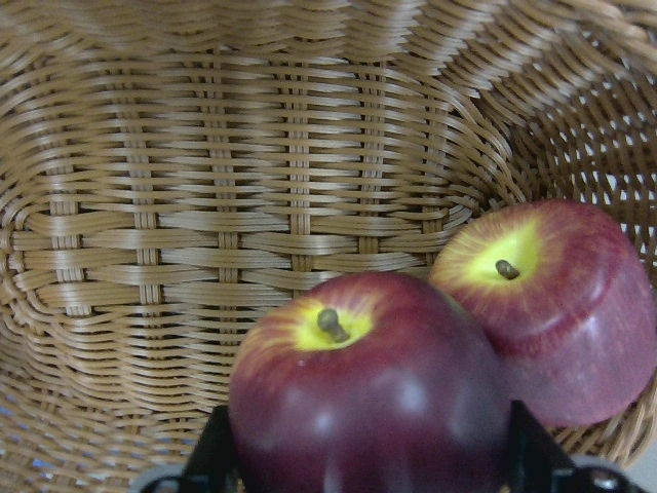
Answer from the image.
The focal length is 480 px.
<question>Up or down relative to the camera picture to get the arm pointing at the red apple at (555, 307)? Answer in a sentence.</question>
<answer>To line up on the red apple at (555, 307), the camera view shows the gripper should go up.</answer>
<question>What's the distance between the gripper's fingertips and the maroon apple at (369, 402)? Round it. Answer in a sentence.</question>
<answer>The Euclidean distance from the gripper fingertips to the maroon apple at (369, 402) is 0.05 m.</answer>
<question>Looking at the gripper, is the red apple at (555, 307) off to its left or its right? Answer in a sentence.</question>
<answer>Compared with the jaws, the red apple at (555, 307) is off to the right.</answer>
